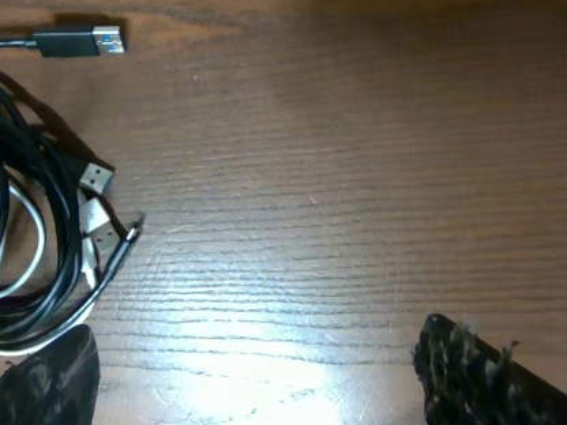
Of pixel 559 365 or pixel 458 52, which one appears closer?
pixel 458 52

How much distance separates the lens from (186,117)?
21.0 centimetres

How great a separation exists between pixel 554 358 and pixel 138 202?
221mm

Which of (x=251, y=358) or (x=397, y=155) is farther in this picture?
(x=251, y=358)

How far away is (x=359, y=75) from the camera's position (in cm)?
20.5

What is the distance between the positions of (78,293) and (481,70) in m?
0.23

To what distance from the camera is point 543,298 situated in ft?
0.73

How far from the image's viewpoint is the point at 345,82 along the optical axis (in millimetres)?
206

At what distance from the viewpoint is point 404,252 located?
22.1 centimetres

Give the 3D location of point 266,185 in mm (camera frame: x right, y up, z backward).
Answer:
(-9, 13, -216)

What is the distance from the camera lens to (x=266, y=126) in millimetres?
210

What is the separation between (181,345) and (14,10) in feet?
0.62

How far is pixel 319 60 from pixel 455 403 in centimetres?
15.9

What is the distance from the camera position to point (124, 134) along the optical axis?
0.696 feet

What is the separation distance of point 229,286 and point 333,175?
0.08m

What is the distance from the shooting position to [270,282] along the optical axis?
0.739 feet

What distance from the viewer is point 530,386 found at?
0.226ft

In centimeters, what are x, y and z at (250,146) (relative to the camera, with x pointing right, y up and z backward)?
(-1.6, 3.2, -21.2)

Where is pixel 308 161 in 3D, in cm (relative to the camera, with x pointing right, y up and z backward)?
(1.2, 2.5, -21.3)

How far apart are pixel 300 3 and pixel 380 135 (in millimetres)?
71
